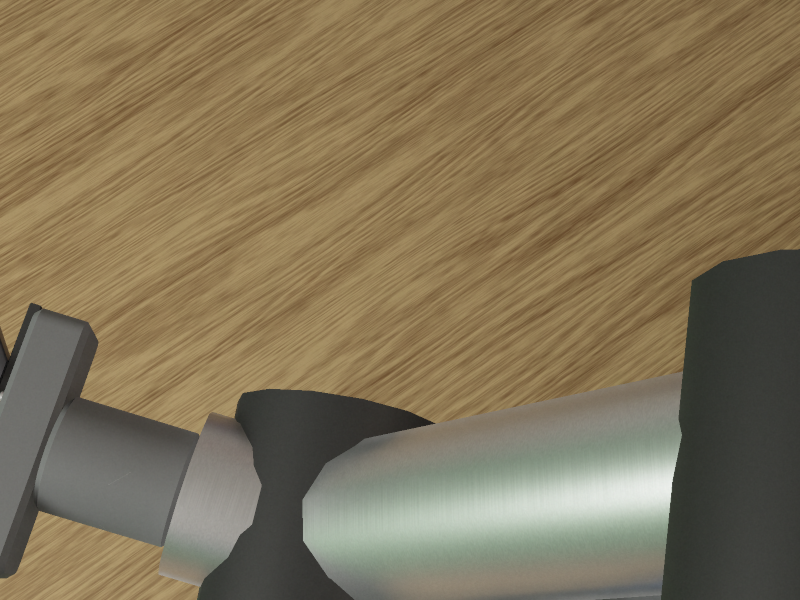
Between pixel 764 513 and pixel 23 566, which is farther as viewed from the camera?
pixel 23 566

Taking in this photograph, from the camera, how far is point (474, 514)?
502 millimetres

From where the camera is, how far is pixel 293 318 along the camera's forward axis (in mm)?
1827

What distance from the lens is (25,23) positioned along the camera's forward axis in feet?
6.48

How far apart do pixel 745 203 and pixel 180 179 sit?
33.27 inches

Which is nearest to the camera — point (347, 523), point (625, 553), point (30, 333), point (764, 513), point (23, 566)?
point (764, 513)

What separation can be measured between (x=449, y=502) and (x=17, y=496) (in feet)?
0.70

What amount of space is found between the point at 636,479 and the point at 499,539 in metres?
0.07

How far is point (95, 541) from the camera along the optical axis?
1731 millimetres

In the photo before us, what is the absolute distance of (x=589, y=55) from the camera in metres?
1.96

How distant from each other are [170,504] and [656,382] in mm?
246

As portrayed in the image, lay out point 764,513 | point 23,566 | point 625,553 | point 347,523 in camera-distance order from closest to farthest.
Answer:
point 764,513
point 625,553
point 347,523
point 23,566

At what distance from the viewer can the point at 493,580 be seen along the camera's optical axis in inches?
20.10

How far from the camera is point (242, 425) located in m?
0.61

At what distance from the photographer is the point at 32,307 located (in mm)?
628

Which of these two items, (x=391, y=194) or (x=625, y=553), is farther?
(x=391, y=194)

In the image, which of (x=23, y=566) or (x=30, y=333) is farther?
(x=23, y=566)

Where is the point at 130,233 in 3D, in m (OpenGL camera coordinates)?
(-0.399, 0.098, -1.868)

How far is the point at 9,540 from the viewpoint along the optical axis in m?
0.59

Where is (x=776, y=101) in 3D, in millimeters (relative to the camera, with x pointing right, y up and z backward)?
(576, 304, -1931)

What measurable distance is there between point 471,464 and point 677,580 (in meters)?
0.12

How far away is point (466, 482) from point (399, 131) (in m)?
1.45

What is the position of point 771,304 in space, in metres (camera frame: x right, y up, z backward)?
(0.123, -0.001, -0.416)
